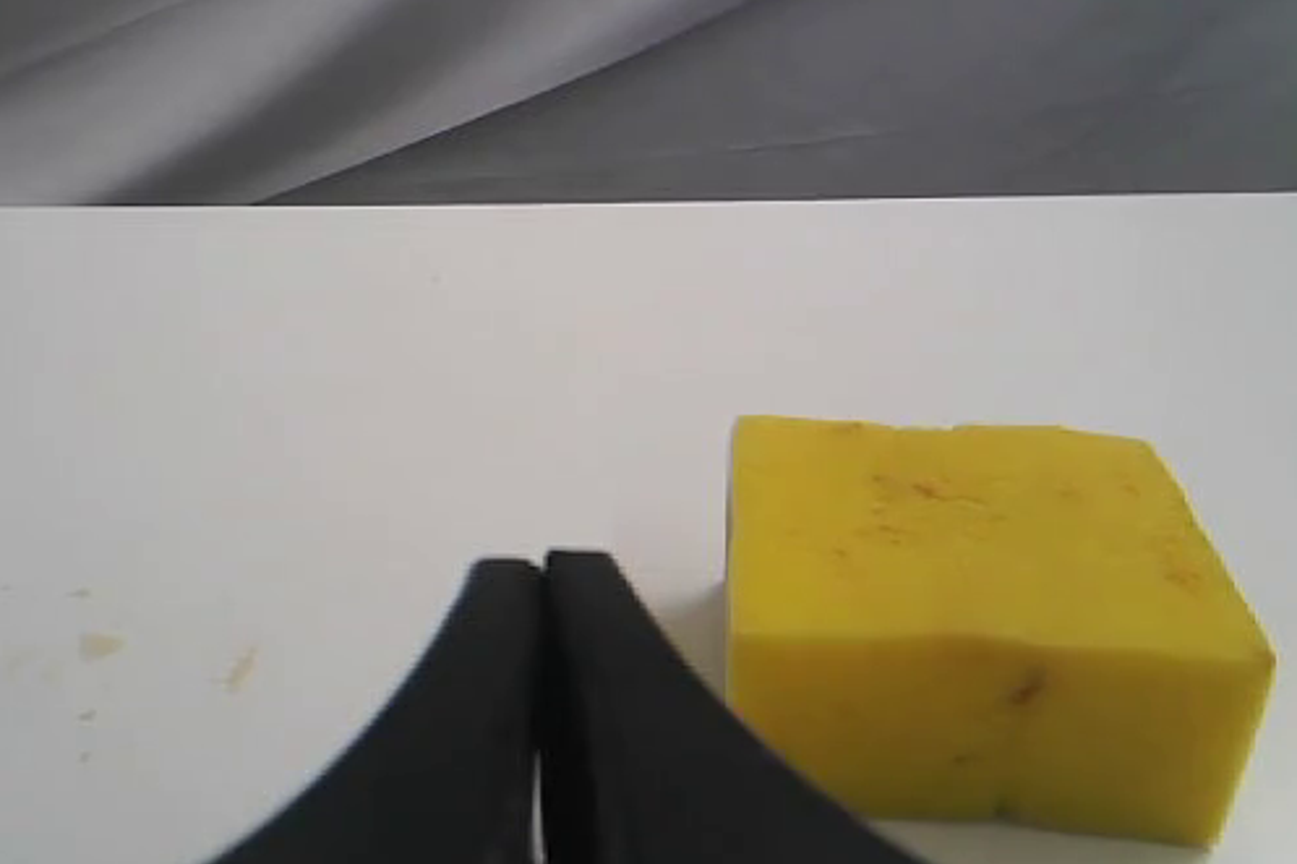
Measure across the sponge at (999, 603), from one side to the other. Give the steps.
Actual size: about 11.0 cm
Opposite edges: (978, 817), (1017, 427)
Size in the image = sqrt((1017 - 978)^2 + (817 - 427)^2) = 392 px
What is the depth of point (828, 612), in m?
0.31
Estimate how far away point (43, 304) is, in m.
0.61
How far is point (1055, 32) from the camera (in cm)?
108.8
